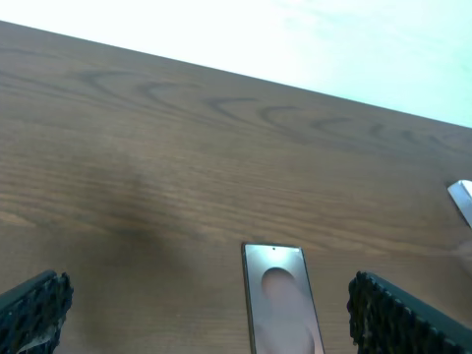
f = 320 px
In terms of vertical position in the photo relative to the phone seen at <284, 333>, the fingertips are further up.
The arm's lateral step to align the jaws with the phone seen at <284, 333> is 8 cm to the right.
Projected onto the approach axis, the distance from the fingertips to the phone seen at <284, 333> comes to 15 cm.
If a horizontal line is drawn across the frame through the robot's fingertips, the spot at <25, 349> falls below it.
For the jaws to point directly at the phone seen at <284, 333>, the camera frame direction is down.
